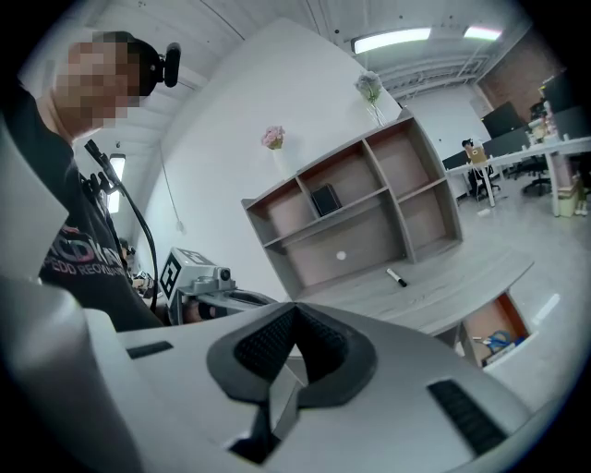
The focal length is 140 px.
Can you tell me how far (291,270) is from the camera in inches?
30.77

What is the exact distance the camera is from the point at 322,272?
0.737m

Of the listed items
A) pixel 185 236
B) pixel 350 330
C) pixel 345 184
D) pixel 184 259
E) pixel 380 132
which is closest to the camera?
pixel 350 330

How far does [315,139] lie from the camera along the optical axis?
2.021 ft

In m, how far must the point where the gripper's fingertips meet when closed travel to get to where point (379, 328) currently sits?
0.070

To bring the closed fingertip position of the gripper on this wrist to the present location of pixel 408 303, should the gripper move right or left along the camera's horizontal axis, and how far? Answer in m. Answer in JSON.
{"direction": "right", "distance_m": 0.334}

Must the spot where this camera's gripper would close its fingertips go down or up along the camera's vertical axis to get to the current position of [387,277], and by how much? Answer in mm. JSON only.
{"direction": "down", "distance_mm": 113}

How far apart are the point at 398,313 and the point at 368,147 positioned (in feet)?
1.817

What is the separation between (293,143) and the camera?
0.659 meters

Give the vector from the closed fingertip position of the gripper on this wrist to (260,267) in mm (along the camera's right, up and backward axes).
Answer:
(-229, -159, -805)

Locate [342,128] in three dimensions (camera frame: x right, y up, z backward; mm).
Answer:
(223, 517, -558)

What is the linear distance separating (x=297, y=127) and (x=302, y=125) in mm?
27

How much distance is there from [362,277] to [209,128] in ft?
4.838

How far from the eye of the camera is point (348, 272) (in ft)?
2.249

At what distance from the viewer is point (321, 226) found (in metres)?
0.670

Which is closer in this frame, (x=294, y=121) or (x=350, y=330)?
(x=350, y=330)

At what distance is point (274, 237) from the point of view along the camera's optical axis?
0.758 meters

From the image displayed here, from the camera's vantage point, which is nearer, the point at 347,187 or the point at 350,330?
the point at 350,330

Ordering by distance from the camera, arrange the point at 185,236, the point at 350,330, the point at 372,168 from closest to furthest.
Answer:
1. the point at 350,330
2. the point at 372,168
3. the point at 185,236

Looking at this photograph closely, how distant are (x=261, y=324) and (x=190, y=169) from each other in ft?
4.797

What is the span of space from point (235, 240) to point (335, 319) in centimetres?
98.5

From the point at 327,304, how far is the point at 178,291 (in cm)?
53.0

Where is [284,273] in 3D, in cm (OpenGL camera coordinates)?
(-5.9, -20.3, -73.1)

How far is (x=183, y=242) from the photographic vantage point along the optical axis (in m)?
1.253

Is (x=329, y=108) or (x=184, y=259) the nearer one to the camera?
(x=184, y=259)

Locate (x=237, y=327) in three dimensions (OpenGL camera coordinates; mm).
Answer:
(-31, -50, -65)

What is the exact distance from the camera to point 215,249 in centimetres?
105.8
